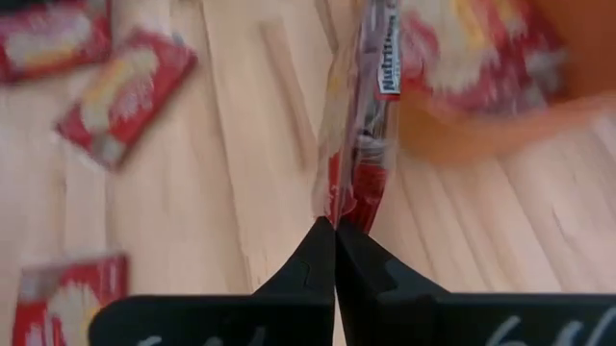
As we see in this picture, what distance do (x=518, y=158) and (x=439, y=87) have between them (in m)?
0.108

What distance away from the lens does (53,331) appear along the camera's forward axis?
10.84 inches

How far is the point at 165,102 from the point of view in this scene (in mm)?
352

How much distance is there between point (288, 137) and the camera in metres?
0.323

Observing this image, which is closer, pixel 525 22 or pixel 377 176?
pixel 377 176

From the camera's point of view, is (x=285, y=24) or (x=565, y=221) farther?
(x=285, y=24)

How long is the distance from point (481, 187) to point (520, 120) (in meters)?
0.119

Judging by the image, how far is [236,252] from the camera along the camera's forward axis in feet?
0.962

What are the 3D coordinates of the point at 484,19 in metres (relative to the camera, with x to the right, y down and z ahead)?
(0.149, -0.129, 0.256)

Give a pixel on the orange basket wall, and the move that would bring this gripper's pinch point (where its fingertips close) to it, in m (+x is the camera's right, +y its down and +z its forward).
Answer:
[481,130], offset (0.097, -0.046, 0.079)

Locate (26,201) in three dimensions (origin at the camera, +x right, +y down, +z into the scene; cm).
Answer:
(-30.5, 2.9, 33.6)

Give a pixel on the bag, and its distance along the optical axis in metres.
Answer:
(361,144), 0.112 metres

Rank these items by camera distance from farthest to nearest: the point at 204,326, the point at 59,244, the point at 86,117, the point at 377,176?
1. the point at 86,117
2. the point at 59,244
3. the point at 377,176
4. the point at 204,326

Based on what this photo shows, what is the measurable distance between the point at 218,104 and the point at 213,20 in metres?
0.122

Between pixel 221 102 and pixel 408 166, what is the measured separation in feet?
0.691

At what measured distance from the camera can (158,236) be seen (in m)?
0.307

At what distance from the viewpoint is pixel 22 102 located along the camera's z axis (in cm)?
38.1

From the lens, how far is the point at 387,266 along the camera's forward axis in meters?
0.069

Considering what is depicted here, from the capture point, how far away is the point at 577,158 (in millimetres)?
282
